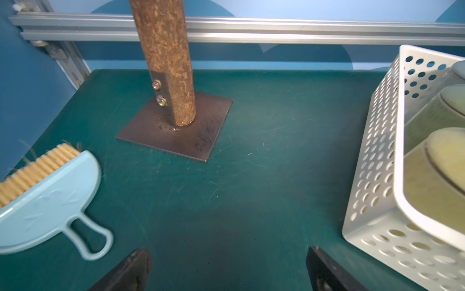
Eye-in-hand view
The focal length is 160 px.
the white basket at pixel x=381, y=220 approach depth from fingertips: 28 mm
